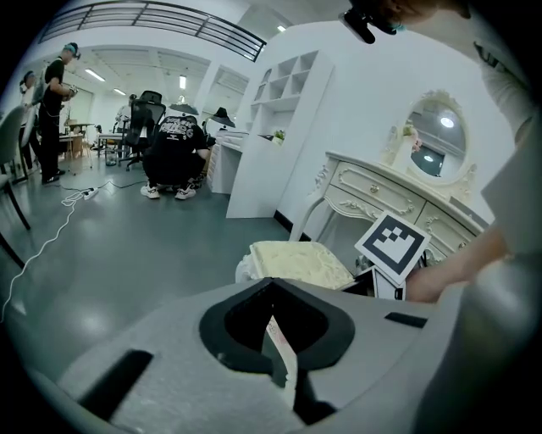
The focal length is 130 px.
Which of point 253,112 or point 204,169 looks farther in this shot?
point 204,169

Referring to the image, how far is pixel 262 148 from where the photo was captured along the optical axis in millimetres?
975

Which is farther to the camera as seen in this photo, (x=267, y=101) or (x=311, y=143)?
(x=267, y=101)

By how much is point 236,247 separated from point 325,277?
0.712m

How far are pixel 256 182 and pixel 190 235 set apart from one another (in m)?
0.691

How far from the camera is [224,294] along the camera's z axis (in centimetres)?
7.4

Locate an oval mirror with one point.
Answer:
(436, 136)

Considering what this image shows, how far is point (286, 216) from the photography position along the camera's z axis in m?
1.379

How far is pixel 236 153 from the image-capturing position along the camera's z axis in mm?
1413

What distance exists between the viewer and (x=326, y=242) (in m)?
1.030

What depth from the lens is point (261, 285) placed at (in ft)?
0.302

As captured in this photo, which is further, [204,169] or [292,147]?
[204,169]

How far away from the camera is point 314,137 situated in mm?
1072

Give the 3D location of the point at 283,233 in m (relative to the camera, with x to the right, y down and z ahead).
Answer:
(0.126, 0.188, 1.269)

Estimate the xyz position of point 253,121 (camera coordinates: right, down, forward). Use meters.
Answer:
(-0.228, -1.242, 1.469)

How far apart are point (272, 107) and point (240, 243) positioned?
1664 millimetres

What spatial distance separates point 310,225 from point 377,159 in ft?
2.487

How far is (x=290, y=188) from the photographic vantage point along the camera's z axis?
4.353ft
